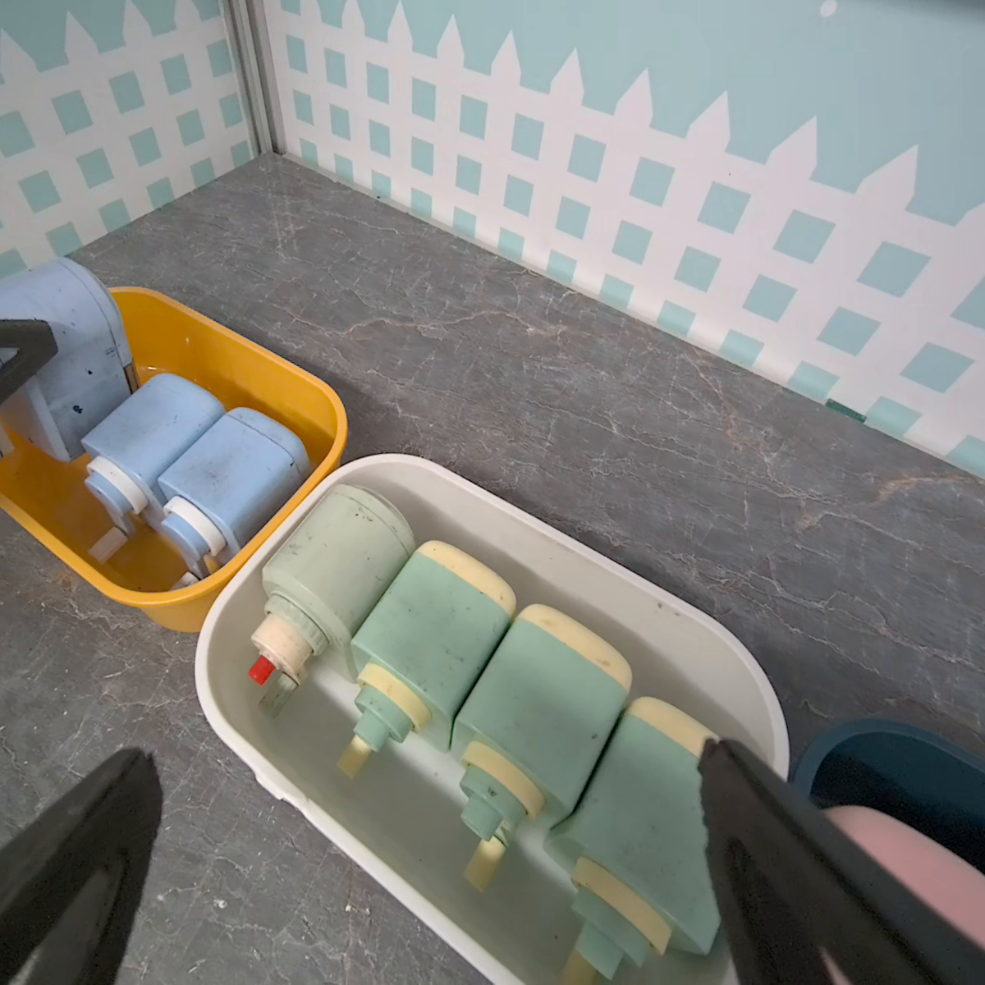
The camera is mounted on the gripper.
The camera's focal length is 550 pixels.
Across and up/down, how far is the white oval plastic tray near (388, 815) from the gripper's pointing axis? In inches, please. Shift 0.7 inches to the left and 6.6 inches down.
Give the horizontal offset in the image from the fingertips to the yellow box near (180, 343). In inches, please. I'd say 7.2 inches to the left.
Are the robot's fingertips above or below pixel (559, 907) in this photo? The robot's fingertips appear above pixel (559, 907) in the photo.
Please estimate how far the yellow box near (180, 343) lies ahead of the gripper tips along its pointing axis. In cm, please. About 34.2 centimetres.
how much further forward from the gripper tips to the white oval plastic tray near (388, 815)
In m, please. 0.107 metres more.
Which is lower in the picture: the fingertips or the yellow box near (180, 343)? The fingertips are lower in the picture.
